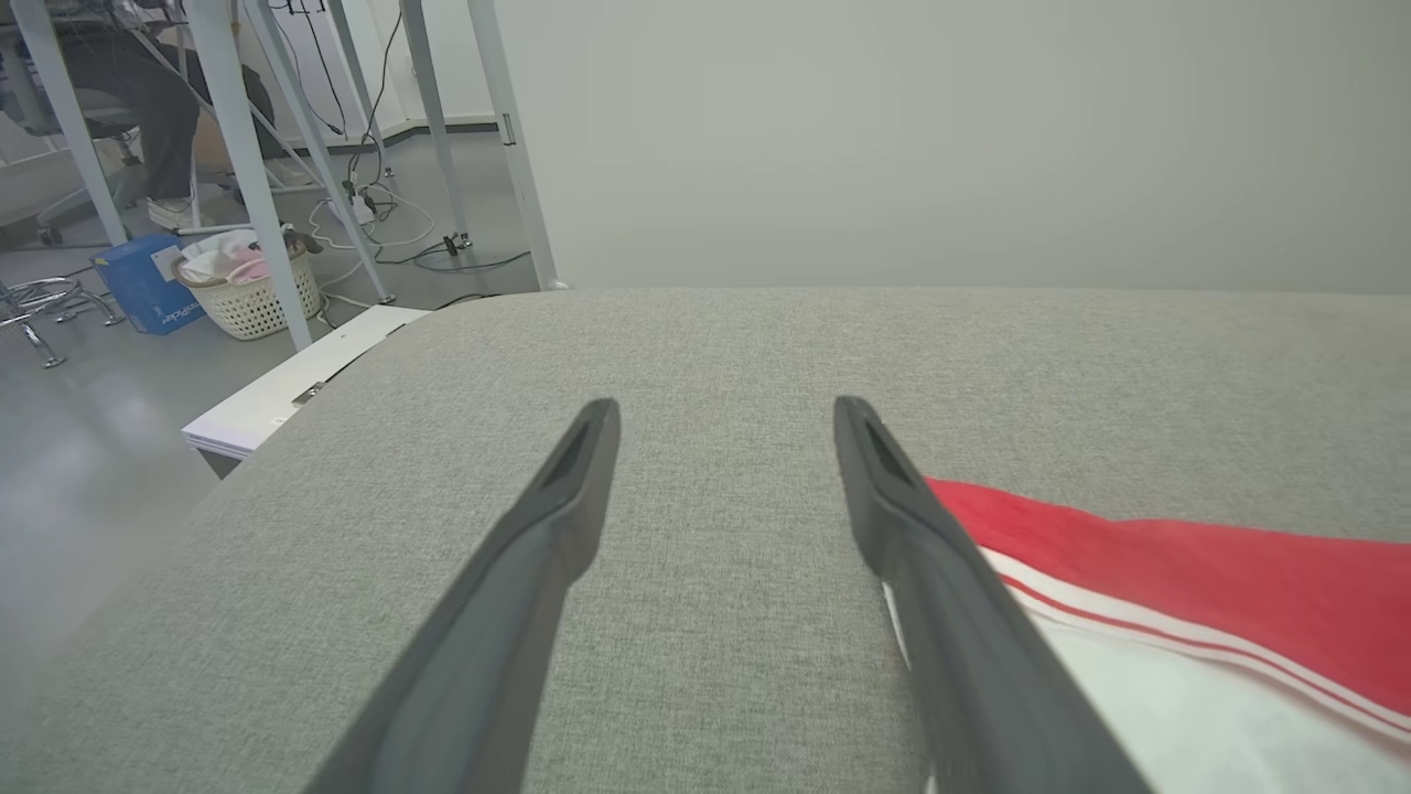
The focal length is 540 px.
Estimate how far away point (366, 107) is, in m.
2.075
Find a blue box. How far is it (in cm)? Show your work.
Position in the image: (135, 266)
Endpoints: (130, 240), (168, 332)
Size in the image = √((168 − 130)² + (332 − 240)²) = 100 px
True size ≈ 22.3 cm
Distance from the camera = focal length × true size / size in the image = 540 × 22.3 / 100 = 120.4 cm
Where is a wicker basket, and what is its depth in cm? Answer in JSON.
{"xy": [243, 304], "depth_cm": 114.3}
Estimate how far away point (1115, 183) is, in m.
0.548
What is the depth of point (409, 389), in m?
0.356
